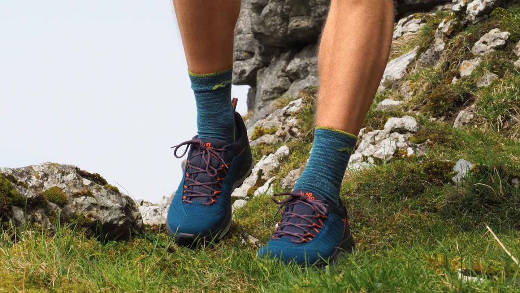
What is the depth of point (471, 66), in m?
6.26
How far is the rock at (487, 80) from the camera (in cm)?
591.4
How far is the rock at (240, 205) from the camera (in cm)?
503.9
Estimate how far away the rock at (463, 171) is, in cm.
380.5
